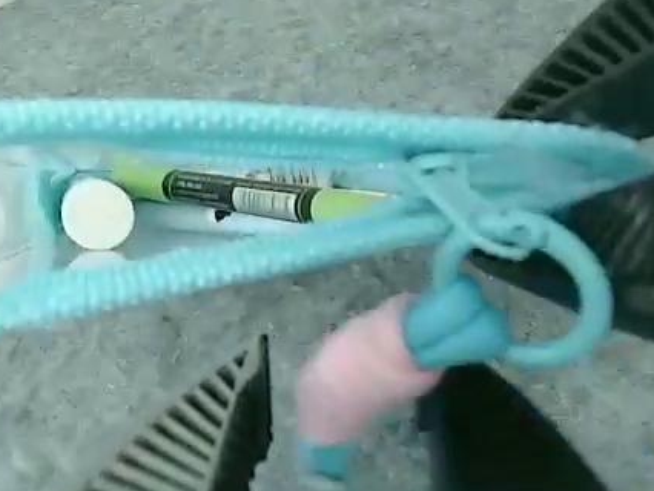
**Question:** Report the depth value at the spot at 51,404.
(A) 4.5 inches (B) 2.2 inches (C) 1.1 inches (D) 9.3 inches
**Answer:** D

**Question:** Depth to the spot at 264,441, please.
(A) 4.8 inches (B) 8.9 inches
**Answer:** A

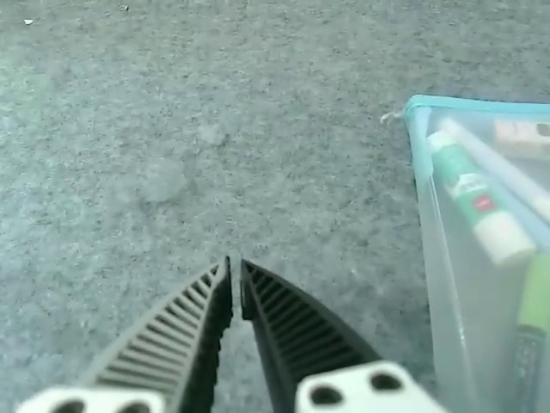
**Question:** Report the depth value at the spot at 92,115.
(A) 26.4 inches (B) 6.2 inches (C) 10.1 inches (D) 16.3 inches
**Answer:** C

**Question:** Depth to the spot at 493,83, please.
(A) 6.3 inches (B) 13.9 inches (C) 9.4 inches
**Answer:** C

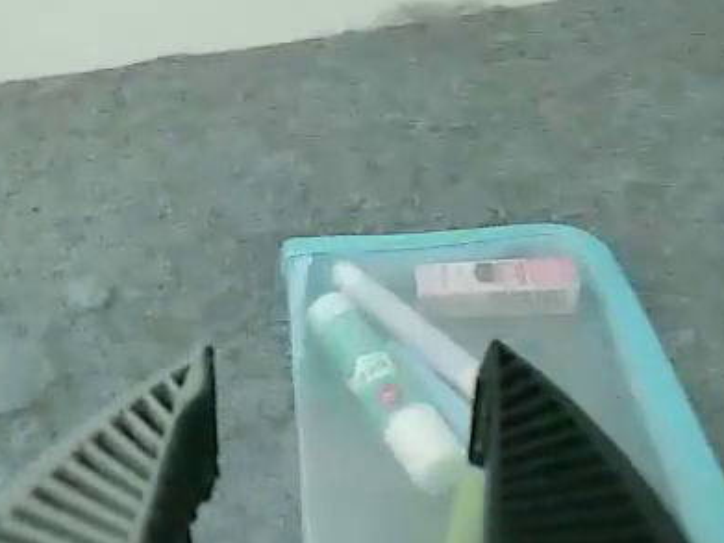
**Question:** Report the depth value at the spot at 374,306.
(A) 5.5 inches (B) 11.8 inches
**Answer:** B

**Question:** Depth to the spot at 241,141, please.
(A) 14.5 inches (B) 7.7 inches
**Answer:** A

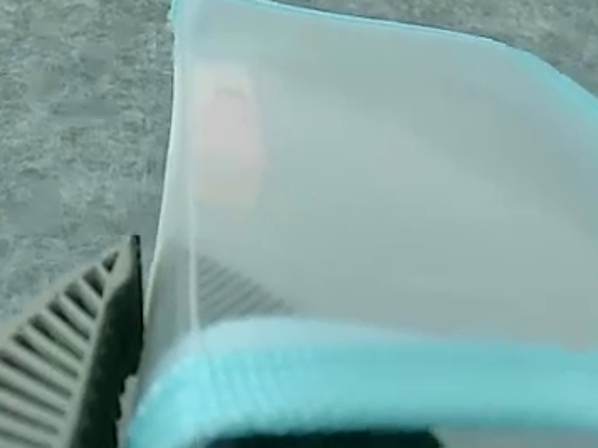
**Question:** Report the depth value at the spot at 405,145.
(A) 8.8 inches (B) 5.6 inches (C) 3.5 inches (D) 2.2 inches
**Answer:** A

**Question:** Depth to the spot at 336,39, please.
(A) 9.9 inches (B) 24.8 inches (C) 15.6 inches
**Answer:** A

